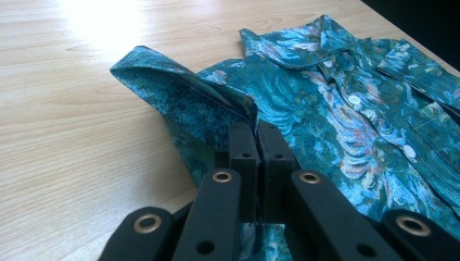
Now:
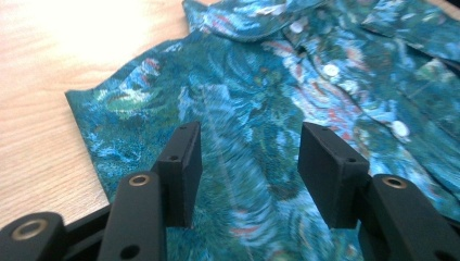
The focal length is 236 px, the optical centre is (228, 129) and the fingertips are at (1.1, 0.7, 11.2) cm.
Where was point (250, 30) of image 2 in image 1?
[293, 60]
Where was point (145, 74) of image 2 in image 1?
[216, 81]
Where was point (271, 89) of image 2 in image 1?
[309, 108]
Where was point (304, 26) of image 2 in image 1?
[333, 63]
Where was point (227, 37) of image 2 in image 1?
[276, 63]
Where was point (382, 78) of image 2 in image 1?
[394, 111]
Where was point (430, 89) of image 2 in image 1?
[431, 125]
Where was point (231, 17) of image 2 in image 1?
[278, 48]
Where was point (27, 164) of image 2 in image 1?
[123, 138]
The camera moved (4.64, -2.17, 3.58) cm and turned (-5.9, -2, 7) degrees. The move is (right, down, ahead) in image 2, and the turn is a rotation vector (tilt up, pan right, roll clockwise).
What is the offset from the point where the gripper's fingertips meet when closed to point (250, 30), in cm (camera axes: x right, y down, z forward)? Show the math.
Match in image 1: (293, 60)
Lens distortion: small
Corrected for the turn = (293, 60) rotated by (5.9, 2, -7) degrees = (294, 23)
Shift in x = 294 − 250 = 44 px
Pixels from centre = 294 − 228 = 66 px
Depth = (focal length × move right − pixels from centre × move ahead) ÷ shift = (236 × 4.64 − 66 × 3.58) ÷ 44 = (1095.04 − 236.28) ÷ 44 = 858.76 ÷ 44 = 19.5 cm
Right of the camera = (x − centre x) × depth ÷ focal length = (250 − 228) × 19.5 ÷ 236 = 1.8 cm
Down from the camera = (y − centre y) × depth ÷ focal length = (30 − 129) × 19.5 ÷ 236 = -8.2 cm
From the fingertips = (right, down, depth) − fingertips = (1.8, -8.2, 19.5) − (1.1, 0.7, 11.2) = (0.7, -8.9, 8.3) cm
Is that point where the fingertips would close? no
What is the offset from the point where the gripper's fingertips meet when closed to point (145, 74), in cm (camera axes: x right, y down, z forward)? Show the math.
Match in image 1: (216, 81)
Lens distortion: small
Corrected for the turn = (216, 81) rotated by (5.9, 2, -7) degrees = (217, 57)
Shift in x = 217 − 145 = 72 px
Pixels from centre = 217 − 228 = -11 px
Depth = (focal length × move right − pixels from centre × move ahead) ÷ shift = (236 × 4.64 − (-11) × 3.58) ÷ 72 = (1095.04 − (-39.38)) ÷ 72 = 1134.42 ÷ 72 = 15.8 cm
Right of the camera = (x − centre x) × depth ÷ focal length = (145 − 228) × 15.8 ÷ 236 = -5.6 cm
Down from the camera = (y − centre y) × depth ÷ focal length = (74 − 129) × 15.8 ÷ 236 = -3.7 cm
From the fingertips = (right, down, depth) − fingertips = (-5.6, -3.7, 15.8) − (1.1, 0.7, 11.2) = (-6.7, -4.4, 4.6) cm
Is that point where the fingertips would close? no
